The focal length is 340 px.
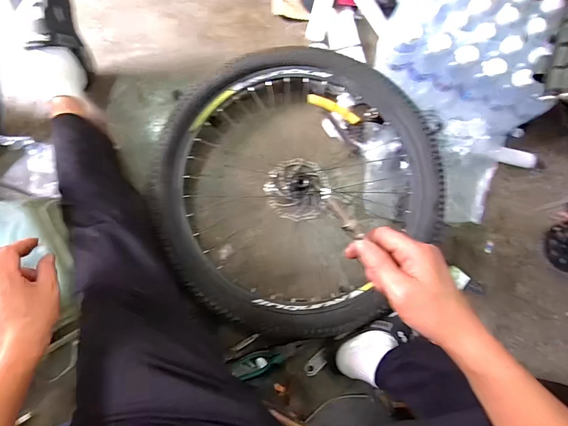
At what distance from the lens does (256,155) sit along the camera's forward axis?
818 millimetres

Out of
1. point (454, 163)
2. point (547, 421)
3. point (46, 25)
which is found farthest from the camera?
point (454, 163)

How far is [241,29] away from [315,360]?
0.840 m

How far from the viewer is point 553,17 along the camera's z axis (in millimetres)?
650

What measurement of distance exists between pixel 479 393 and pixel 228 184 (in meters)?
0.646

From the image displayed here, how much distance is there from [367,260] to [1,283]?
41.8 centimetres

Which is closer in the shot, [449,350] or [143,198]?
[449,350]

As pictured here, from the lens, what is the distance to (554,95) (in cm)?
58.8

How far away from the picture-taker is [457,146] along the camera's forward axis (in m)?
0.808

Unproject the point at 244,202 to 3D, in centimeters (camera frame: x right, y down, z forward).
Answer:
(-9.3, -2.3, 78.9)

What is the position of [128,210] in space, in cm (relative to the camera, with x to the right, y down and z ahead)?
(-31.4, -0.5, 67.9)

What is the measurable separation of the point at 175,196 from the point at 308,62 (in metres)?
0.428

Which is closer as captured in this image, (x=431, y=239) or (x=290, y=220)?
(x=431, y=239)

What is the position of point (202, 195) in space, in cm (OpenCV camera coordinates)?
(-19.8, -4.3, 81.5)

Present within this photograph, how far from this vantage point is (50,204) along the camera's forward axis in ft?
2.076

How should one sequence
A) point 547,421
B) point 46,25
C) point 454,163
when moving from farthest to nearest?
point 454,163 > point 46,25 > point 547,421

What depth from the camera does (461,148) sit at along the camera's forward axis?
823mm

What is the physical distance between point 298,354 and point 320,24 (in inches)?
31.96

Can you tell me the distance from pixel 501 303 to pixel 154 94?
3.302ft

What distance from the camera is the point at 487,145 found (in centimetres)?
78.4

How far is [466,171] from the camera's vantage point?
0.821 m

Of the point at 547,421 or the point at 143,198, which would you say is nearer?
the point at 547,421

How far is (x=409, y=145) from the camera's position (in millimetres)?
775
